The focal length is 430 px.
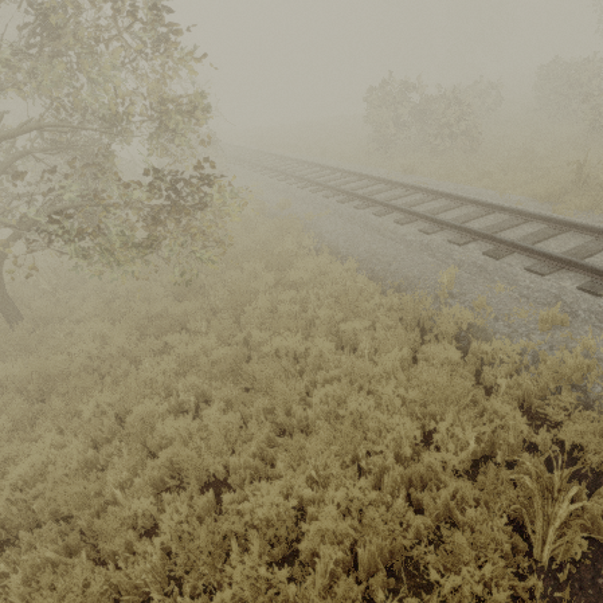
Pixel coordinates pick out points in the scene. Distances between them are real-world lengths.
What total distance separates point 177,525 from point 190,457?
908mm

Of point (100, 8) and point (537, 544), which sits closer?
point (537, 544)

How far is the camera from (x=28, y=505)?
5412 millimetres

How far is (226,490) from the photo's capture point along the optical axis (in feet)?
16.9

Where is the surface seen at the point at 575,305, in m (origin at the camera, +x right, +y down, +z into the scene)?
(4.20, 0.06, 6.21)

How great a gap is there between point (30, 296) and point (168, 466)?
7841mm

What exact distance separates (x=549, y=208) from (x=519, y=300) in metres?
4.89

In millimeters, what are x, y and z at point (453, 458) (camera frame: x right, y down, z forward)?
(1667, 1719, 4480)

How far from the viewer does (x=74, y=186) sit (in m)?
8.61

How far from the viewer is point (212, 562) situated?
4.17 m

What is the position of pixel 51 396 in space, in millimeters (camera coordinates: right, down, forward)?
(-3918, 1530, 7153)

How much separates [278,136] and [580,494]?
1239 inches

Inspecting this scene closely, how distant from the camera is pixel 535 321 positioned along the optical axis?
6200 mm

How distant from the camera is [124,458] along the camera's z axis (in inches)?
227

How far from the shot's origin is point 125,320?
8730 mm

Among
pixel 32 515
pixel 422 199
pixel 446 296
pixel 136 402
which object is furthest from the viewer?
pixel 422 199

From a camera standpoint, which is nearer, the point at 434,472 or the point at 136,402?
the point at 434,472

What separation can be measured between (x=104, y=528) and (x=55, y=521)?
1.12 m

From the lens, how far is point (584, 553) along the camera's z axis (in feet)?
12.2

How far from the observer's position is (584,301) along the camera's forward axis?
20.3 feet

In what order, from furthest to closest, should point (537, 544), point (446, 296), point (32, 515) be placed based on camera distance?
point (446, 296)
point (32, 515)
point (537, 544)

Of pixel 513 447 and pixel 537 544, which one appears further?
pixel 513 447

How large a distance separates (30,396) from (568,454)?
824 centimetres
